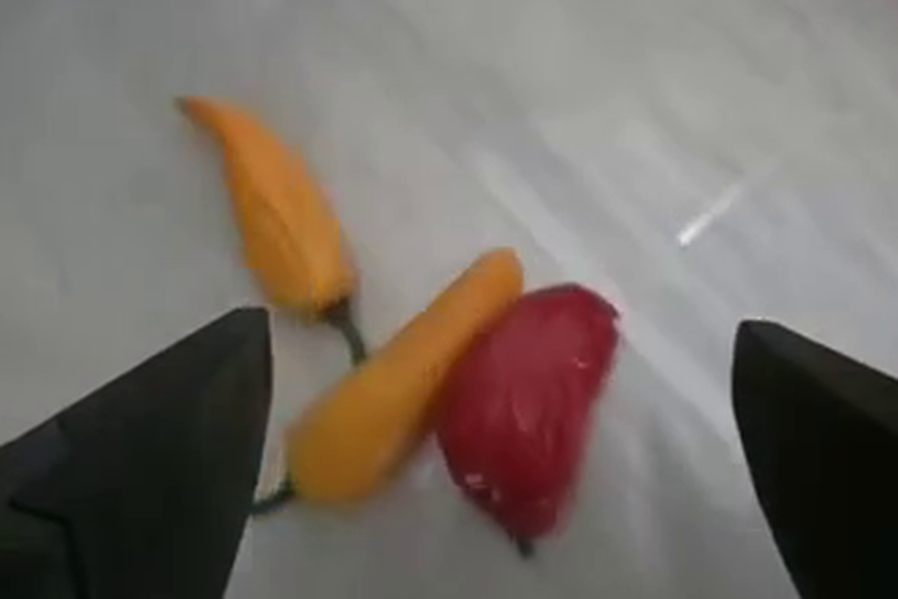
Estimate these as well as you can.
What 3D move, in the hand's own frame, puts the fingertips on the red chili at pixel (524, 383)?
4 millimeters to the right; 21 millimeters down; 24 millimeters forward
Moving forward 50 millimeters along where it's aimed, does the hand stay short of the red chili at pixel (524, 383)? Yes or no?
no
